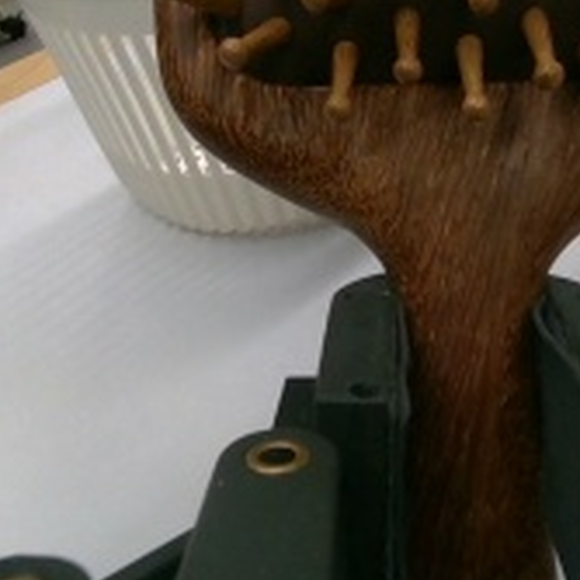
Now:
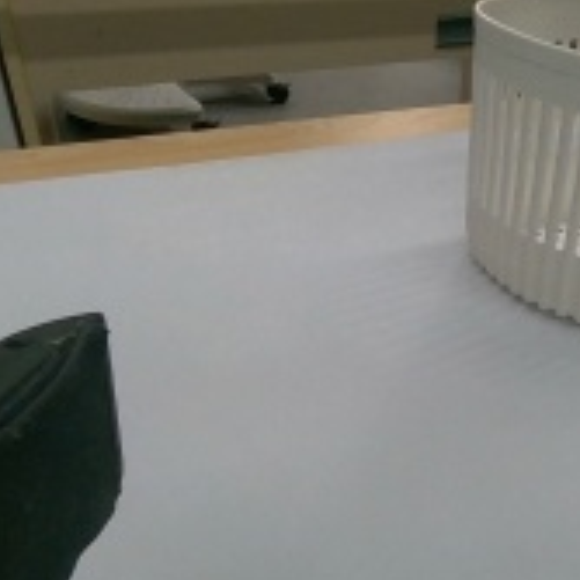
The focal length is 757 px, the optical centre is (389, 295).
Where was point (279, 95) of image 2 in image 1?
[15, 29]
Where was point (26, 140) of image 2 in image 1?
out of view
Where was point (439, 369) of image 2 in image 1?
[109, 336]
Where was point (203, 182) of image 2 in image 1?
out of view
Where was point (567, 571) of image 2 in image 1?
hidden
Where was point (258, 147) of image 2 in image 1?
out of view
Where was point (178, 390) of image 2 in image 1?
out of view
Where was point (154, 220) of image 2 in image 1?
out of view
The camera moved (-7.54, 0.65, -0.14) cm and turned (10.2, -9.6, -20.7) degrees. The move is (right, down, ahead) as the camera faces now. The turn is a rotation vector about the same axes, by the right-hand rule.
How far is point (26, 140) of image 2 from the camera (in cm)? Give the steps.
Same point in image 1: out of view, so can't triangulate
Estimated depth ≈ 132.3 cm
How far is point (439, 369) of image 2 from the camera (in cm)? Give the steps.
Same point in image 1: (109, 336)
Lens distortion: small
Without the rotation = (109, 336) rotated by (-10.2, 9.6, 20.7) degrees = (221, 389)
Parallax in x = 221 - 439 = -218 px
Pixels from centre = 221 - 389 = -168 px
Depth = (focal length · move right - pixels from centre · move ahead) / parallax = (757 · (-7.54) - (-168) · (-0.14)) / (-218) = (-5707.78 - 23.52) / (-218) = -5731.3 / (-218) = 26.3 cm
